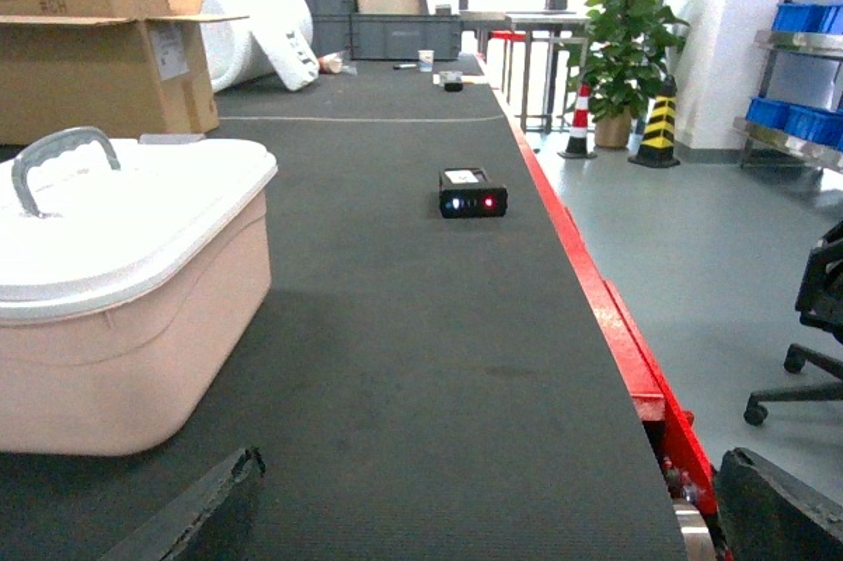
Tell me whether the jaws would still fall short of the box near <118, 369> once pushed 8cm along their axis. Yes
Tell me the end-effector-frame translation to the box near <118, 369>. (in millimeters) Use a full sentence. The fingertips will meet the box near <118, 369> after a gripper-frame move of 207mm to the left, 118mm down and 208mm forward.
